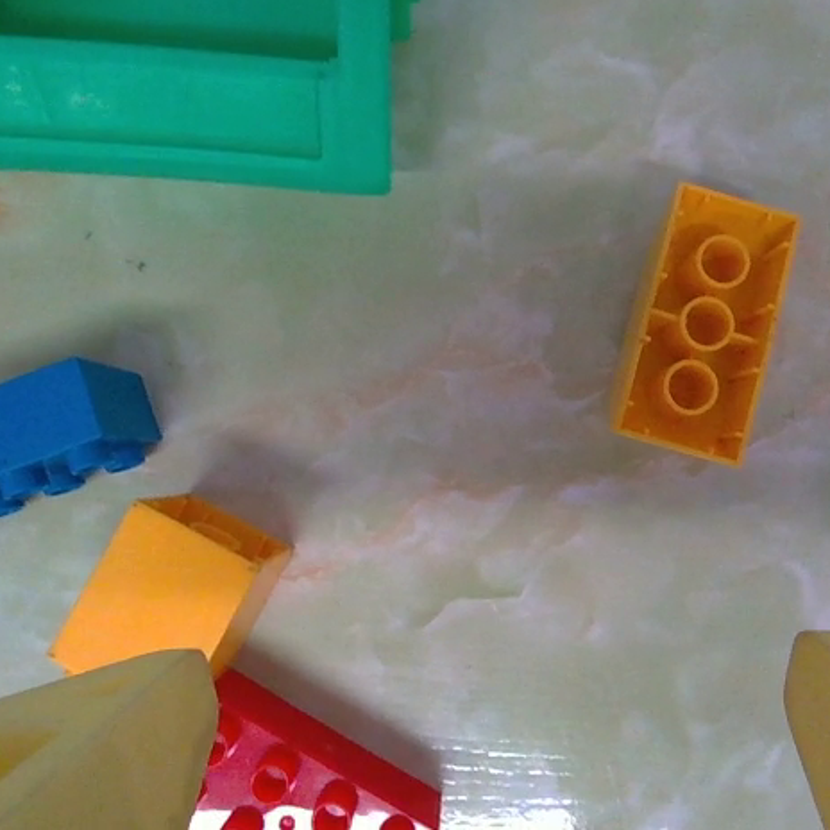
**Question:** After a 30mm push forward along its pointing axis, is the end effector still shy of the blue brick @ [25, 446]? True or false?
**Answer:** true

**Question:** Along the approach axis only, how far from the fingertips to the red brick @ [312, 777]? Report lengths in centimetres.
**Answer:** 4.1cm more.

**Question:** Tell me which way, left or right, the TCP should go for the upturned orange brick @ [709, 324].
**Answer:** Right, that's it.

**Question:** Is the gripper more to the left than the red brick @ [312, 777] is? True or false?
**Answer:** false

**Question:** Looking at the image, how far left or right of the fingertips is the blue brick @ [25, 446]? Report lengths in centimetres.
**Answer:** That's 10.3cm to the left.

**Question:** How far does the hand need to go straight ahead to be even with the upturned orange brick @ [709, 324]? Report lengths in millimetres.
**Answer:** About 96mm, forward only.

